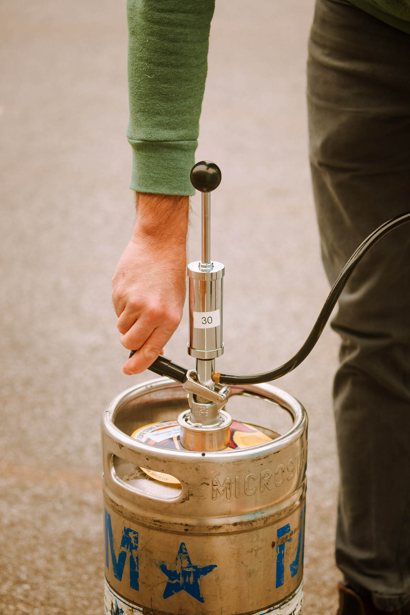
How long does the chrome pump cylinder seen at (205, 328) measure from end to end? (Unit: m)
0.330 meters

